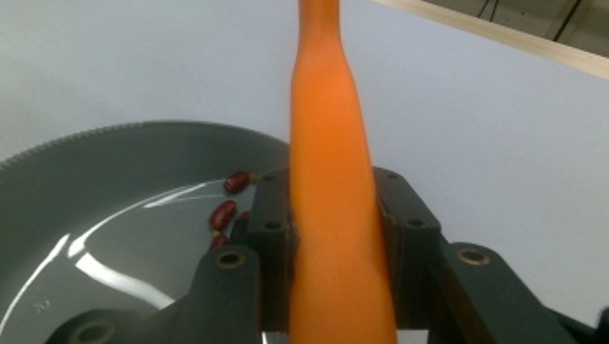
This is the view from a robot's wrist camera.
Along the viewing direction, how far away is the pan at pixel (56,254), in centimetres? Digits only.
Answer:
15.6
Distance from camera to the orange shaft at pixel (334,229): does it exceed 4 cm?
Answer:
Yes
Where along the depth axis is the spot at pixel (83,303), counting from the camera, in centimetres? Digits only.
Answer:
14.3
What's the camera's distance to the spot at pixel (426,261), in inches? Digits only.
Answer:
3.0
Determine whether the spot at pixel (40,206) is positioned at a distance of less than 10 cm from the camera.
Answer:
No
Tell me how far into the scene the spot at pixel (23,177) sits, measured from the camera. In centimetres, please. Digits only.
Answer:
15.3
